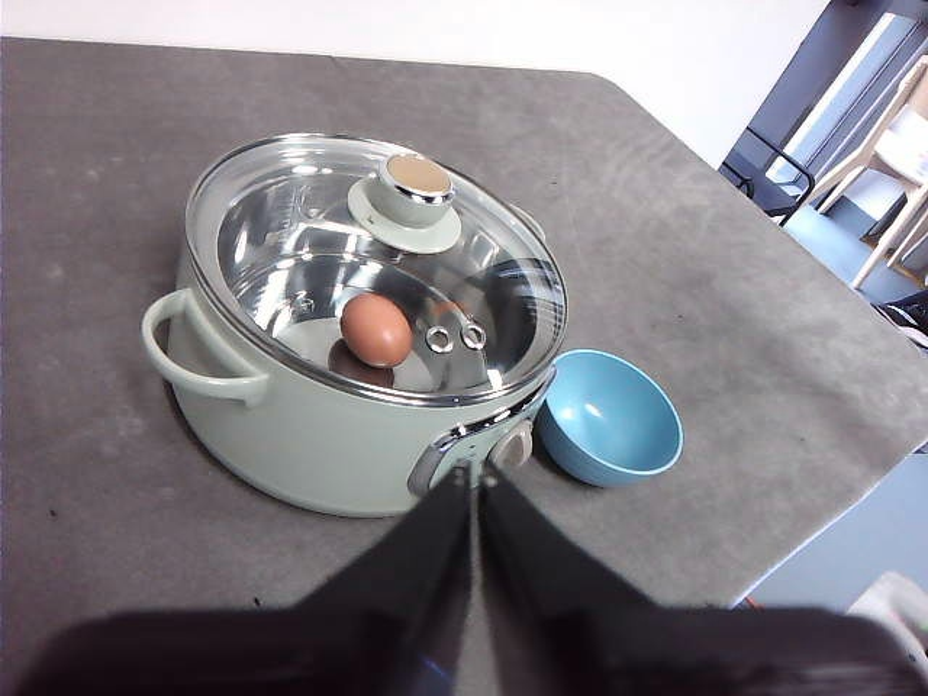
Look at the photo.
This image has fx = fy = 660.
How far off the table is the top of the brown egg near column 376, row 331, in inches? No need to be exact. 3
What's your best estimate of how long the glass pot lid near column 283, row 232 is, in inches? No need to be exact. 9
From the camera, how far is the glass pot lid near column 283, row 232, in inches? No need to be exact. 18
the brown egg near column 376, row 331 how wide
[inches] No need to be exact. 2
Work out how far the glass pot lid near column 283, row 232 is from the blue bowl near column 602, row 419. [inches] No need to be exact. 12
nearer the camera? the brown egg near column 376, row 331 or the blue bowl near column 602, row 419 brown egg
